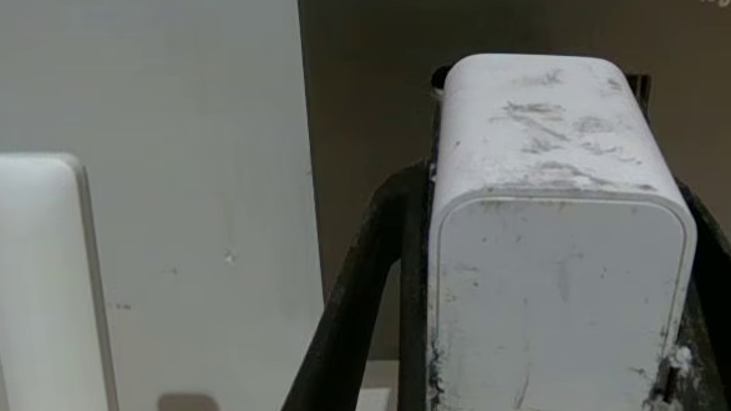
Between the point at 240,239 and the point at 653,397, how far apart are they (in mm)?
106

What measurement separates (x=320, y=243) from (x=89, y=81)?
55 mm

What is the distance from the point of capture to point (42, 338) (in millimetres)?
118

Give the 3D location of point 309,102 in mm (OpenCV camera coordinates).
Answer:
(-10, -19, 154)

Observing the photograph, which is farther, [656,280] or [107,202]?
[107,202]

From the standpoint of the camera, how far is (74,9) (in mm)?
159

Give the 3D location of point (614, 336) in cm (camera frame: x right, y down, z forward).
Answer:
(2.9, 1.6, 9.2)

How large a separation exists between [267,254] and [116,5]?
0.059m

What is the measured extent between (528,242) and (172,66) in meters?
0.098

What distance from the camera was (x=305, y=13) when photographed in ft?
0.479

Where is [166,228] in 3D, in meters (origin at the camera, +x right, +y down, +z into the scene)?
(-0.042, 0.005, 0.179)

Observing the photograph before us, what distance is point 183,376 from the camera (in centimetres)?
19.8

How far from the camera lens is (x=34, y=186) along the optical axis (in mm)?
114

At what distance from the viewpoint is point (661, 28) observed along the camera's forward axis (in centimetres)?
14.4

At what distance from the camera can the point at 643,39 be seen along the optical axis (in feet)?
0.477

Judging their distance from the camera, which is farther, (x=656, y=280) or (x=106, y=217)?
(x=106, y=217)

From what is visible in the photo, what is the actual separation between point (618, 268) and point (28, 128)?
0.417 ft

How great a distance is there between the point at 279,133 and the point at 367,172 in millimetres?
21

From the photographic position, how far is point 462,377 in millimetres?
98

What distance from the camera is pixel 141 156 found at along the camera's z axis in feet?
0.563
